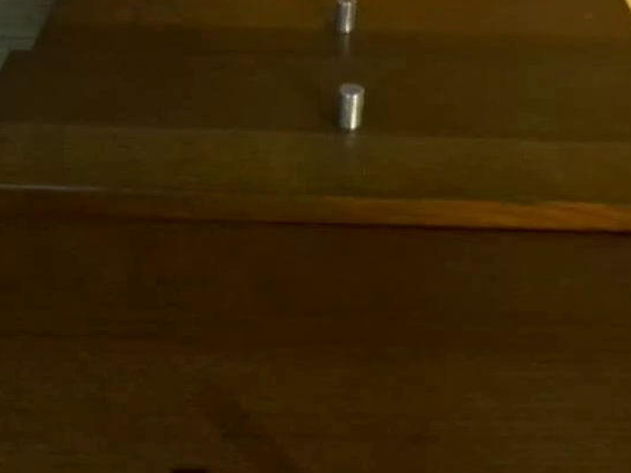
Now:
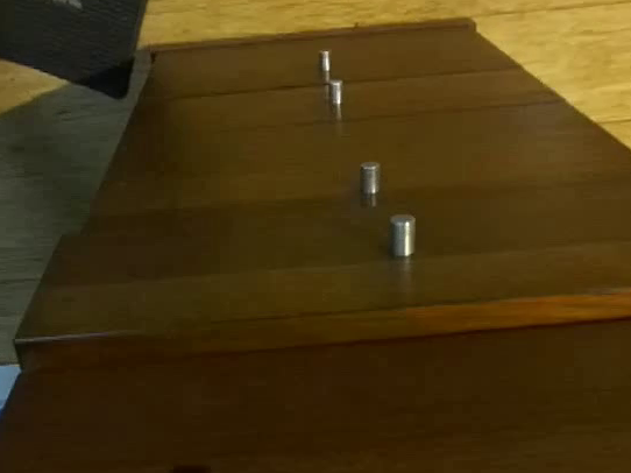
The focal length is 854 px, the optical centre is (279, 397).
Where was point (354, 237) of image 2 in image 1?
[305, 96]
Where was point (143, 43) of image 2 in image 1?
out of view
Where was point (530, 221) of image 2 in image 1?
[490, 100]
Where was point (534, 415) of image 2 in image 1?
[426, 332]
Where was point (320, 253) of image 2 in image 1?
[269, 112]
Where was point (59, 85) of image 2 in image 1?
out of view
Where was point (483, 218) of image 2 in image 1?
[446, 88]
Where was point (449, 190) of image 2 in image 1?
[424, 44]
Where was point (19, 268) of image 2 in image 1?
[2, 24]
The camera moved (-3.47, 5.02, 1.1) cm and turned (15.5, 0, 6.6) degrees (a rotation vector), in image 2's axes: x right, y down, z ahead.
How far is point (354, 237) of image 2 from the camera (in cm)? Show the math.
Match in image 1: (305, 96)
Lens distortion: small
With the camera's turn undone = (305, 96) rotated by (-15.5, 0, -6.6) degrees = (284, 337)
Disparity in y = 337 - 237 = 100 px
Pixels from centre = 337 - 397 = -60 px
Depth = (focal length × move down - pixels from centre × move ahead) / disparity = (854 × 5.02 - (-60) × 1.1) / 100 = (4287.08 - (-66)) / 100 = 4353.08 / 100 = 43.5 cm
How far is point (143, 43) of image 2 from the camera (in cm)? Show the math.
Match in image 1: out of view, so can't triangulate
Estimated depth ≈ 104.7 cm
